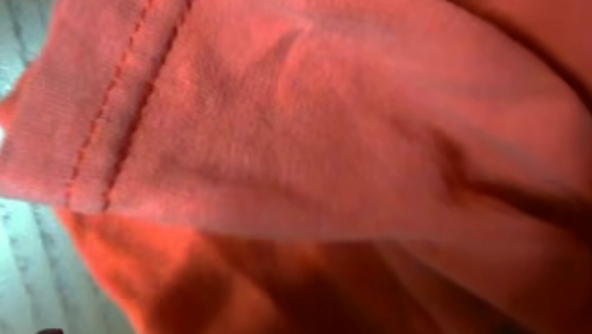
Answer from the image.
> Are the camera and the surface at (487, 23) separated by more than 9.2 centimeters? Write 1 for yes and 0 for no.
1
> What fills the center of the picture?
Reddish cloth
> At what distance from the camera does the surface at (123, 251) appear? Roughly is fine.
14 centimeters
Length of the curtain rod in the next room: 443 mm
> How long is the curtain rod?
443 mm
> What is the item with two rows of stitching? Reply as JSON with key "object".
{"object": "fabric garment"}
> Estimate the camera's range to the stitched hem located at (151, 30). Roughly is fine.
12 centimeters
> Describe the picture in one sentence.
A blurry close-up shows folded reddish-orange fabric with a stitched hem, over a pale surface at the left.
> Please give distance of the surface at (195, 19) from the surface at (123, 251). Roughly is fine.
5 centimeters
